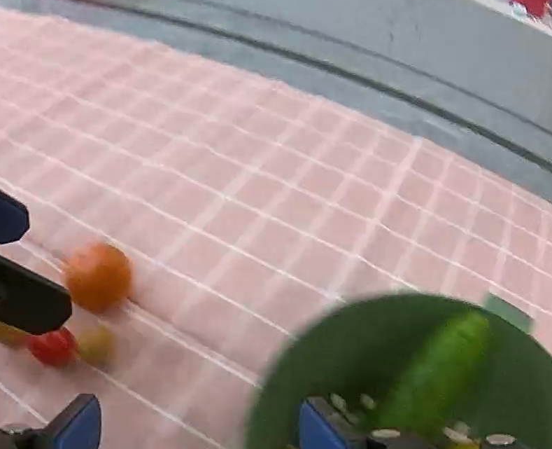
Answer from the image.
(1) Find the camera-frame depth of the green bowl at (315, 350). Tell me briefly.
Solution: The green bowl at (315, 350) sits about 0.264 meters away.
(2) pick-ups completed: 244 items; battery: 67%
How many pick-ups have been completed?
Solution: 244 items have been picked up.
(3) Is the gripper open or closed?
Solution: The gripper looks open, with its fingers spread apart.
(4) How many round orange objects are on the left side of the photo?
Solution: There is one round orange object.
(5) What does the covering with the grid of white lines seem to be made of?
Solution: It seems to be made of fabric.
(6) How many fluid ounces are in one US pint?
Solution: 16 fluid ounces
